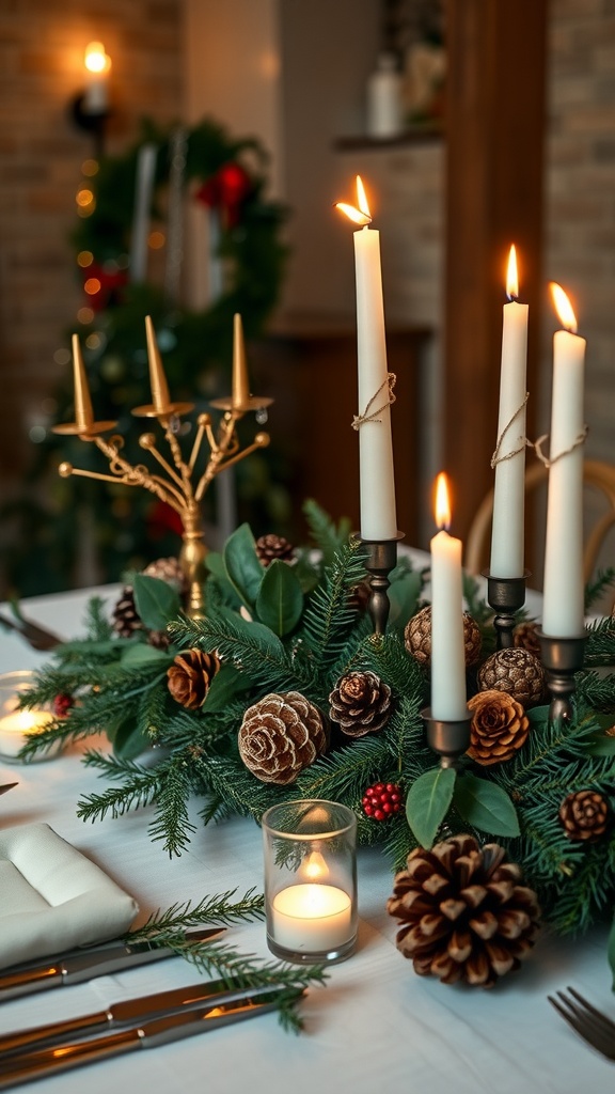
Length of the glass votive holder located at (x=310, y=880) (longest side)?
Roughly 95 millimetres at its longest.

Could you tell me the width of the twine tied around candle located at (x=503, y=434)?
I'd estimate 22 millimetres.

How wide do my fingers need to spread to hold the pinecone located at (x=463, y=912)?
Best guess: 87 millimetres.

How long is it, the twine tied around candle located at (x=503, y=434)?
It's about 54 millimetres long.

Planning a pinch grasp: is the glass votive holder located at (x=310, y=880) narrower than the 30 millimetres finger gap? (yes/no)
no

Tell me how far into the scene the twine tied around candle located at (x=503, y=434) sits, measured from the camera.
That's 1178 millimetres.

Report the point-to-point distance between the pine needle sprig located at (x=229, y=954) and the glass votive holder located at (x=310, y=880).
66 millimetres

